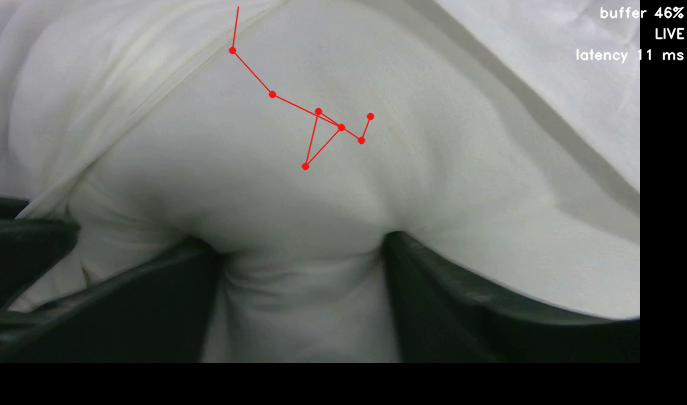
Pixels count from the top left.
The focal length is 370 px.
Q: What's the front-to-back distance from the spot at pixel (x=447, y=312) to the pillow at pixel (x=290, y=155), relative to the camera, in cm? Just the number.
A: 3.2
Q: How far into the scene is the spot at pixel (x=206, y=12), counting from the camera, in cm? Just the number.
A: 12.9
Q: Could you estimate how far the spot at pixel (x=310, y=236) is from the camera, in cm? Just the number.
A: 11.7
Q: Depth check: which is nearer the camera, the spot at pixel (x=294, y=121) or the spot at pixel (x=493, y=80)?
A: spot at pixel (x=294, y=121)
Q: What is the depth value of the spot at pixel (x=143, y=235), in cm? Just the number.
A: 12.5
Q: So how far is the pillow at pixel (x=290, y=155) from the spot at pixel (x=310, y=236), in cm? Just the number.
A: 2.6
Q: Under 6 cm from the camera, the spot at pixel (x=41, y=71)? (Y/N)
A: N
